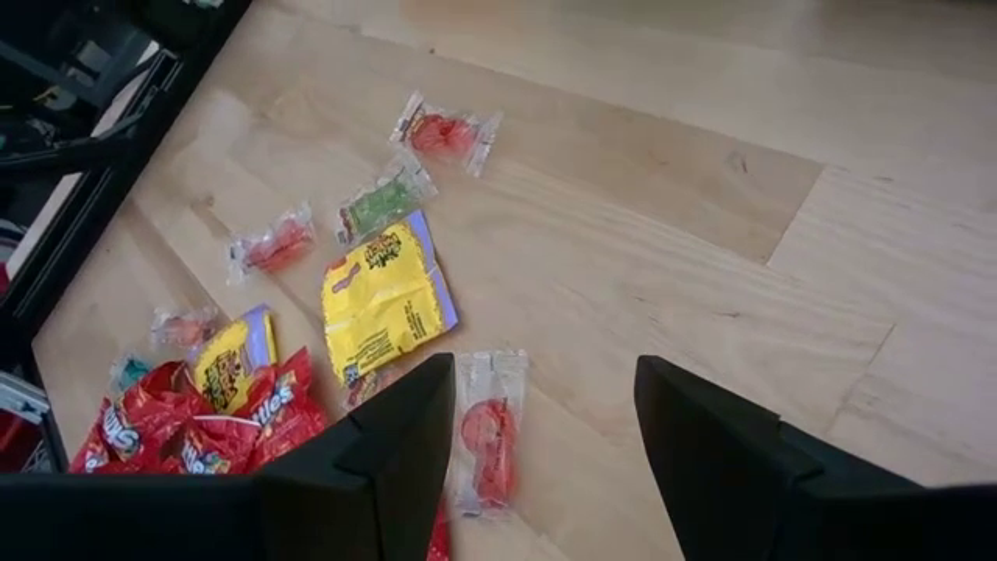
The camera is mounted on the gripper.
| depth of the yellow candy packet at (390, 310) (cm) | 27.1 |
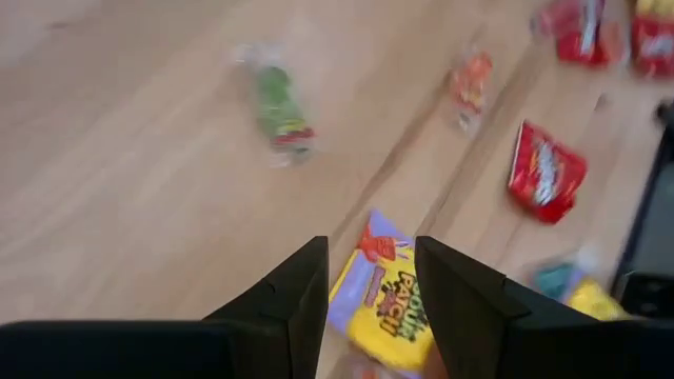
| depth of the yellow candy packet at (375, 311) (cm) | 20.7 |
